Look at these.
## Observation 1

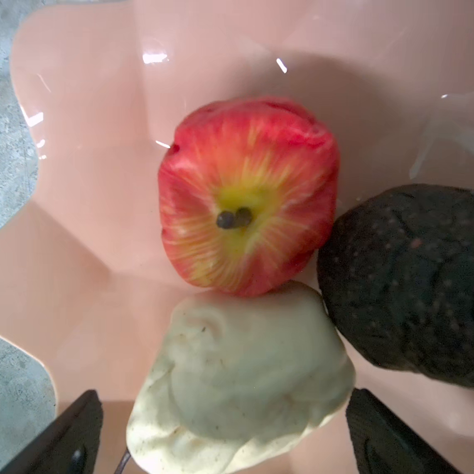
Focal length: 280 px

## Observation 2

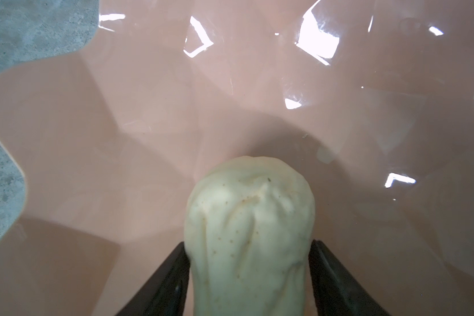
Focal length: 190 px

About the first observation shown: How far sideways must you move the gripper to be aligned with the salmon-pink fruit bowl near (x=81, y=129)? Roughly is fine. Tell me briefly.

It's 61 mm to the left.

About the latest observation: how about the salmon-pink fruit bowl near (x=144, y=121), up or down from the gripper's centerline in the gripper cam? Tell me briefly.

I'd say up.

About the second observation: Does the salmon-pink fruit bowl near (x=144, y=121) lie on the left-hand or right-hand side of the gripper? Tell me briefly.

left

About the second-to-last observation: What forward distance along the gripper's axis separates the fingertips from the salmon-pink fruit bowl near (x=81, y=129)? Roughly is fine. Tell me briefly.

Estimated 71 mm.

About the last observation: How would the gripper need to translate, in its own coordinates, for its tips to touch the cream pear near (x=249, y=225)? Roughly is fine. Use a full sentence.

Move 1 mm to the right, 31 mm up and 12 mm back.

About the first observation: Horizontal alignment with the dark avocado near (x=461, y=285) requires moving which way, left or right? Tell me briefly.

Easy: right.

